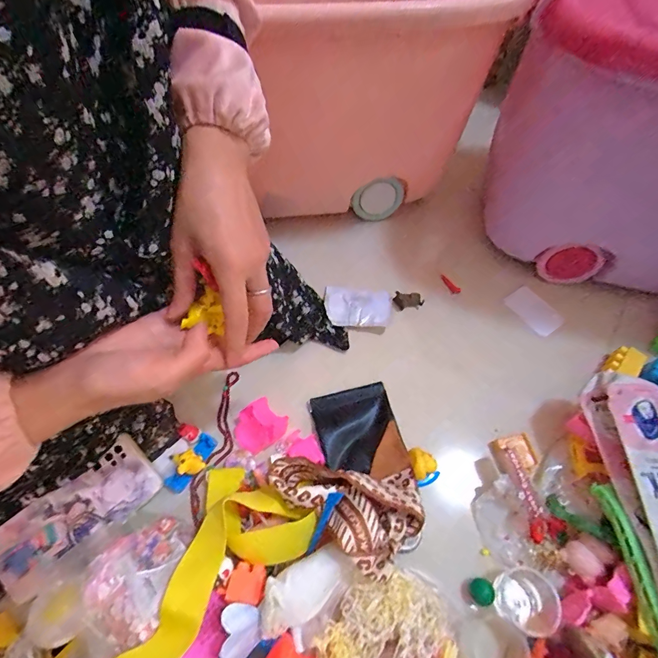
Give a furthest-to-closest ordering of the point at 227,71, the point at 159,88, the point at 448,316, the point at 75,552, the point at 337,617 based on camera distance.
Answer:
the point at 448,316 > the point at 75,552 > the point at 337,617 > the point at 227,71 > the point at 159,88

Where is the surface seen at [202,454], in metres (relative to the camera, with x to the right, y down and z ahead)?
(-0.144, 0.144, 0.413)

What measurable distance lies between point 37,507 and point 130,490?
8.7cm

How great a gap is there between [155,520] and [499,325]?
0.640 meters

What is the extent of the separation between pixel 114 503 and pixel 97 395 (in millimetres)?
204

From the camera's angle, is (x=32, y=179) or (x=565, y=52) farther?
(x=565, y=52)

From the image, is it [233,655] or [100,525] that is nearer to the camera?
[233,655]

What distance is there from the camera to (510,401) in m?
0.811

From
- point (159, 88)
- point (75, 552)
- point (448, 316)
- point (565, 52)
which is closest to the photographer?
point (159, 88)

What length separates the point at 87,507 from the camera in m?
0.364

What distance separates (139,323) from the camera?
0.943 ft

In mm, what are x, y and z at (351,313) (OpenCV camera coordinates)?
(33, -22, 515)

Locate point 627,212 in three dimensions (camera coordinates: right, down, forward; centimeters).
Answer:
(31.6, -12.3, 38.2)

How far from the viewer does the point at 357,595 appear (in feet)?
1.038

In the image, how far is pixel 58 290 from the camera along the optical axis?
8.46 inches

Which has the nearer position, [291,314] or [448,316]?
[291,314]

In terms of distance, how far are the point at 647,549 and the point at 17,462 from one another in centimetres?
50.6

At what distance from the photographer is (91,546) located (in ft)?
1.159

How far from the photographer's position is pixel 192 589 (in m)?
0.321

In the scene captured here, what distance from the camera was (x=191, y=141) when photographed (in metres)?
0.250

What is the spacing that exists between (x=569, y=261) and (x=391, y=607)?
21.52 inches

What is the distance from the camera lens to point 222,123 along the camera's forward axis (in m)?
0.252

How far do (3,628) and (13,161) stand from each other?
407mm
